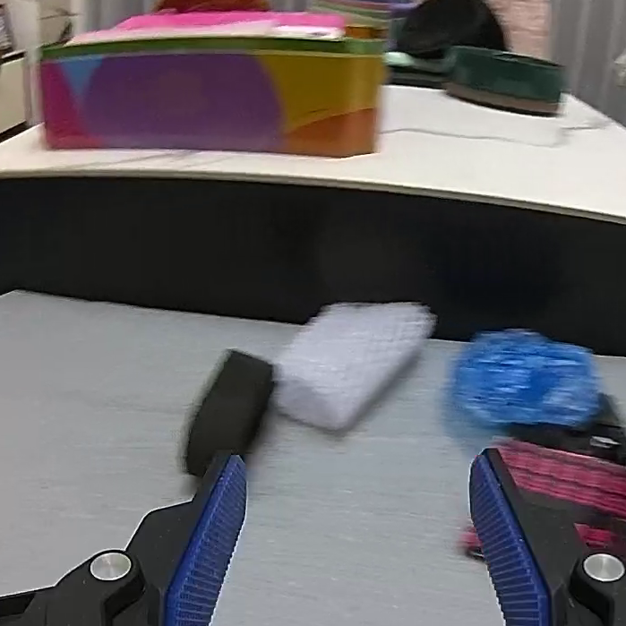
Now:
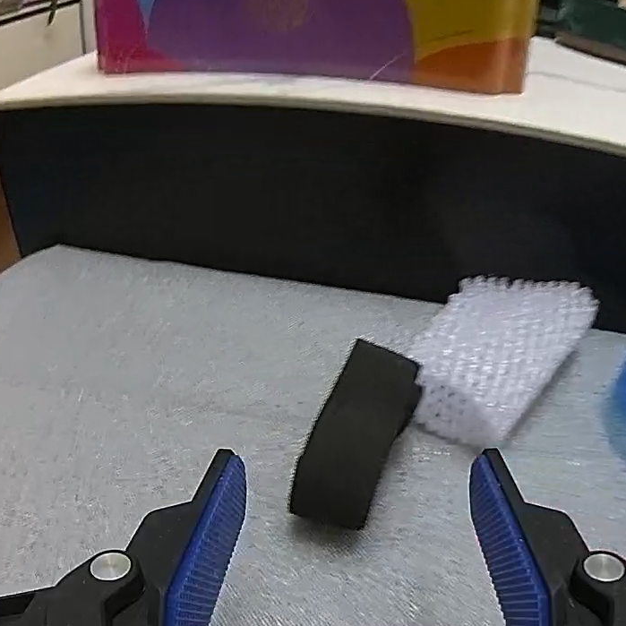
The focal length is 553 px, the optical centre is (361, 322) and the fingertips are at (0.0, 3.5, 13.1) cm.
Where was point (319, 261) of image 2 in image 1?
[216, 295]
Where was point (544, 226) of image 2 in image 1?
[400, 256]
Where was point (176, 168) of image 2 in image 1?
[104, 227]
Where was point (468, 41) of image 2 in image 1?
[327, 115]
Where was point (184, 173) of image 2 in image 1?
[110, 231]
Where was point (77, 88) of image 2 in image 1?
[25, 162]
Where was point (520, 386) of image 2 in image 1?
[359, 381]
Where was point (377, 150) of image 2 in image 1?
[255, 207]
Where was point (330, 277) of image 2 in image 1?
[224, 308]
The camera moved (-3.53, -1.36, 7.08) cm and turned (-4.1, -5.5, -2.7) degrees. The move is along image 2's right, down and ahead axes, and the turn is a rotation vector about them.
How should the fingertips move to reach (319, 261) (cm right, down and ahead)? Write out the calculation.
In image 1: (216, 295)
Lens distortion: too large to triangulate
Depth ≈ 27.1 cm
Right of the camera = (x - centre x) * depth / focal length = (319 - 361) * 27.1 / 553 = -2.1 cm
Down from the camera = (y - centre y) * depth / focal length = (261 - 322) * 27.1 / 553 = -3.0 cm
Offset = (right, down, depth) - fingertips = (-2.1, -3.0, 27.1) - (0.0, 3.5, 13.1) = (-2.1, -6.5, 14.0) cm
Is that point where the fingertips would close? no
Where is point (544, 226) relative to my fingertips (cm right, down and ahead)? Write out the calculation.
In image 1: (400, 256)
Lens distortion: too large to triangulate
Depth ≈ 23.9 cm
Right of the camera ≈ 8.3 cm
Down from the camera ≈ -4.4 cm
Offset = (right, down, depth) - fingertips = (8.3, -4.4, 23.9) - (0.0, 3.5, 13.1) = (8.3, -7.9, 10.8) cm
Is that point where the fingertips would close? no
